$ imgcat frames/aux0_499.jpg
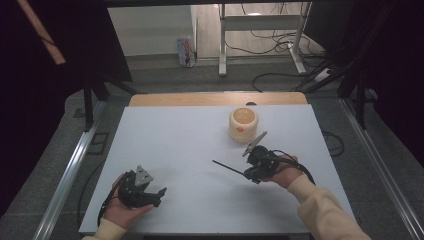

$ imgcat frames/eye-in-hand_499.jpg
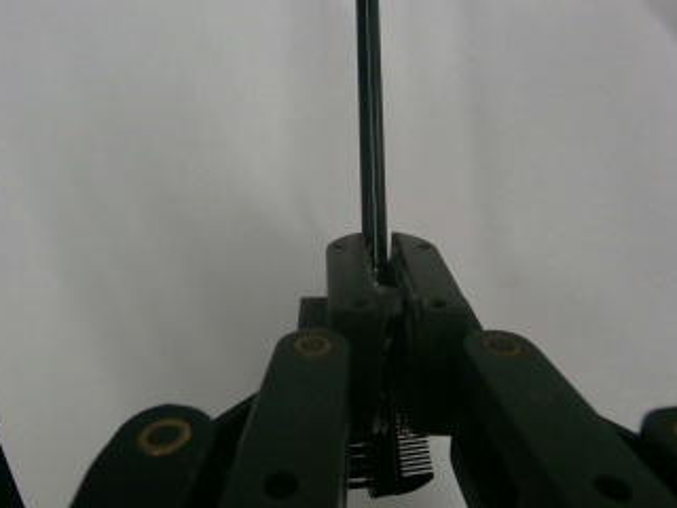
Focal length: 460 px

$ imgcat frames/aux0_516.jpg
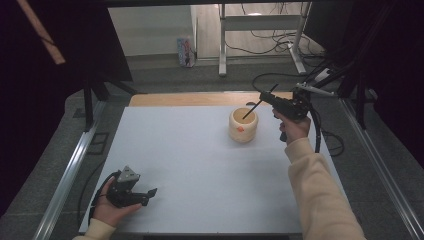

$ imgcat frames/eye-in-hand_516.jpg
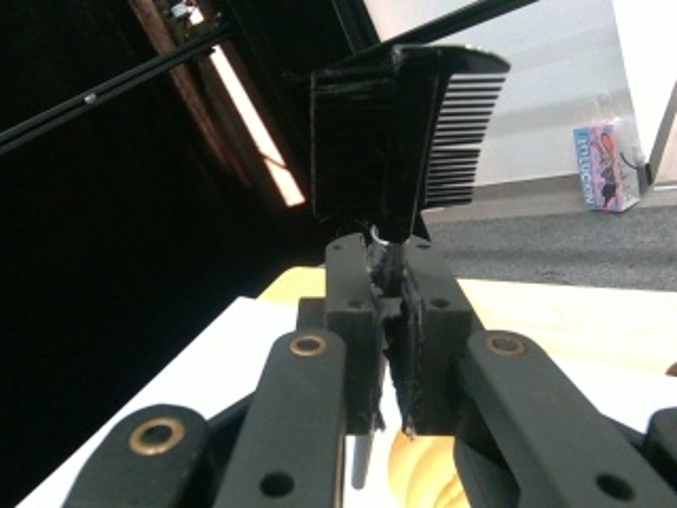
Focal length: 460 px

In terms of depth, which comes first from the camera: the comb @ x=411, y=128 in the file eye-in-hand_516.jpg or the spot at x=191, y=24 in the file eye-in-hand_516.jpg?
the comb @ x=411, y=128 in the file eye-in-hand_516.jpg
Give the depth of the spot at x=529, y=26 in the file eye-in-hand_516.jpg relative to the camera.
approximately 139.0 cm
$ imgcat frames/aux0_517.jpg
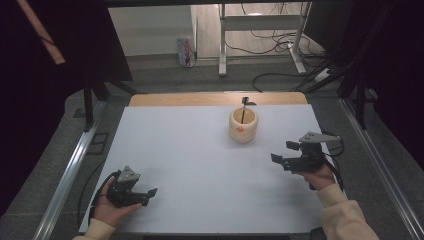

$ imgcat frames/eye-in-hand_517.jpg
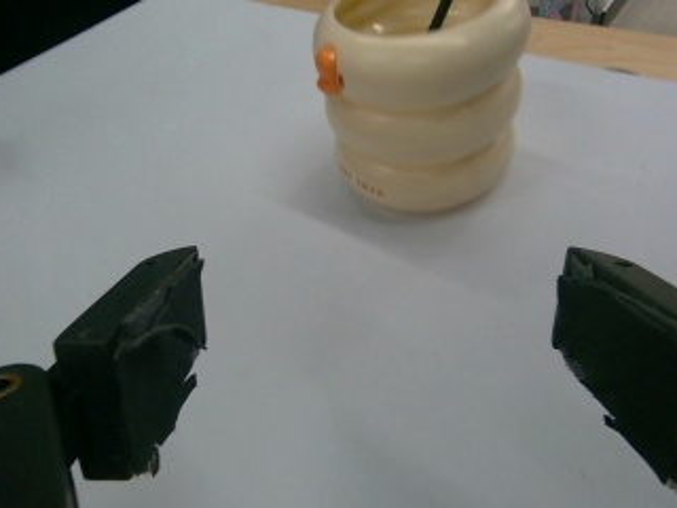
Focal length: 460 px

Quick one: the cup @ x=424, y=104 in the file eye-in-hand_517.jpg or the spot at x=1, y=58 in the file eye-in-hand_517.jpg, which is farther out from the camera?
the spot at x=1, y=58 in the file eye-in-hand_517.jpg
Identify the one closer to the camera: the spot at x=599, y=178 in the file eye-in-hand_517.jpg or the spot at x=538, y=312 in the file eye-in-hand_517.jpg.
the spot at x=538, y=312 in the file eye-in-hand_517.jpg
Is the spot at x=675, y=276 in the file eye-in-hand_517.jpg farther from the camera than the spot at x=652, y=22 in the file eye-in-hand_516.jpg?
nope
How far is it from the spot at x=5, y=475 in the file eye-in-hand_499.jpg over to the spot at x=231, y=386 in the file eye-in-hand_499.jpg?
approximately 9.7 cm
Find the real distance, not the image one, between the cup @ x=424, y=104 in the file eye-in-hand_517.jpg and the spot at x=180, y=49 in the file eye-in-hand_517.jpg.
approximately 35.7 cm
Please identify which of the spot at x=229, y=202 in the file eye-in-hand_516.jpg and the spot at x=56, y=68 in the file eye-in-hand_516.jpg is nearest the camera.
the spot at x=56, y=68 in the file eye-in-hand_516.jpg
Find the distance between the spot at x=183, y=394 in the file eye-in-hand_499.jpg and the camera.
approximately 16.4 cm
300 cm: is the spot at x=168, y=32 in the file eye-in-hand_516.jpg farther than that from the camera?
nope
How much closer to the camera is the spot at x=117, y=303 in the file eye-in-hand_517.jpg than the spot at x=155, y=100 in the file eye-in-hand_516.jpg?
121.9 cm
